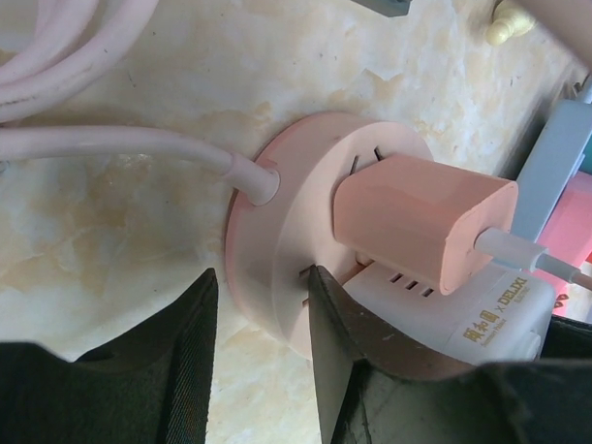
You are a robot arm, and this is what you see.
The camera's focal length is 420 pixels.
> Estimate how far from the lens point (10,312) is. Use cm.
~11.3 centimeters
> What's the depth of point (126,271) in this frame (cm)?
~13.4 centimeters
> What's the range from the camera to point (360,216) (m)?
~0.142 meters
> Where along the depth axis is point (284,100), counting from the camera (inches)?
~6.2 inches
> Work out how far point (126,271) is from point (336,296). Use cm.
~7.0 centimeters
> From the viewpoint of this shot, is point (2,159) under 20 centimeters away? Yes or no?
yes
